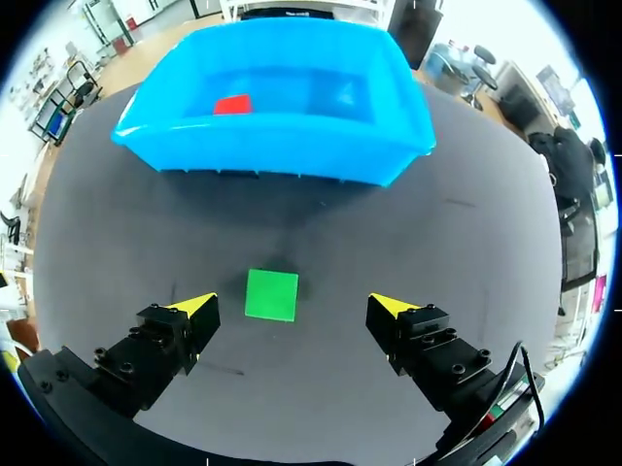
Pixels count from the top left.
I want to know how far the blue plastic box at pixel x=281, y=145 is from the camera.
11.9 cm

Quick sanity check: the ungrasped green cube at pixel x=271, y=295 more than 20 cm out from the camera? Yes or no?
no

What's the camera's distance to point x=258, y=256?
15.0 cm

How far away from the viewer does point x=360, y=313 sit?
13.9 cm

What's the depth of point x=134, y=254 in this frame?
15.0 cm

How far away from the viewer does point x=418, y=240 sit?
15.1 cm

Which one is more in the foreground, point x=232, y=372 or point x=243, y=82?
point x=232, y=372

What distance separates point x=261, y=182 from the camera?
16.3 cm

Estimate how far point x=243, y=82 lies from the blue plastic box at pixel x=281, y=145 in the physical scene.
14.4 cm

